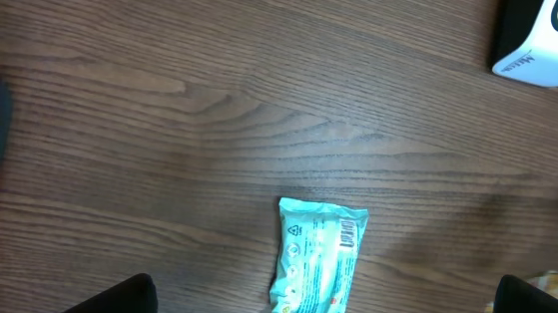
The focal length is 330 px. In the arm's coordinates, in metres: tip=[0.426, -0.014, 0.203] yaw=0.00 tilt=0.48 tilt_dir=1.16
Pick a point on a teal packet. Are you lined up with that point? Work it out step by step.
Teal packet: pixel (322, 226)
Going straight down, the gripper lands at: (274, 211)
Error right in the image ≈ 0.041 m
Error up in the image ≈ -0.011 m
Image right, in the arm's axes = (cos(yaw), sin(yaw)) = (cos(0.00), sin(0.00)) = (1.000, 0.000)
Image up, in the arm's axes = (-sin(yaw), cos(yaw)) = (0.000, 1.000)
Move = error right × image right + error up × image up = 0.041 × (1.000, 0.000) + (-0.011) × (0.000, 1.000) = (0.041, -0.011) m
New position = tip + move = (0.426, -0.014) + (0.041, -0.011) = (0.467, -0.025) m
Length of the move = √(0.041² + (-0.011)²) = 0.042 m
Lined up (within 0.02 m)? 0.042 ≥ 0.02, so no
